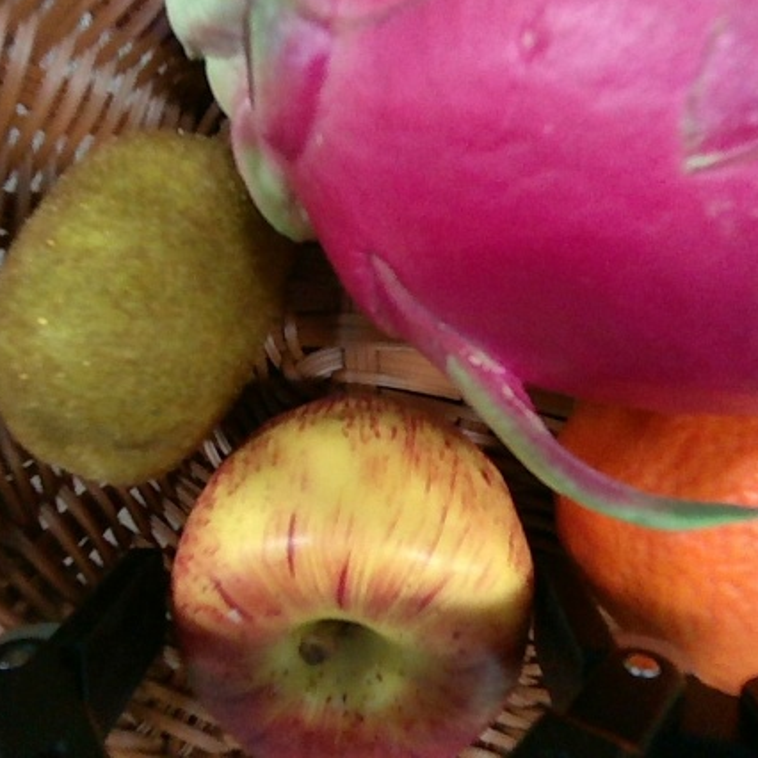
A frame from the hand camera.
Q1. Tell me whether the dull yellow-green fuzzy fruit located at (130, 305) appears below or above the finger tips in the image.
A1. above

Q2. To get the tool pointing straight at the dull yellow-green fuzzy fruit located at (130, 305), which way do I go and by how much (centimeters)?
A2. 3.0 left, then 7.2 up

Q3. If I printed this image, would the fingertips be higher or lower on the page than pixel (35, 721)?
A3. higher

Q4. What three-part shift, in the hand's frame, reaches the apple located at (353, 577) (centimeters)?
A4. 0.4 right, then 2.7 up, then 4.7 back

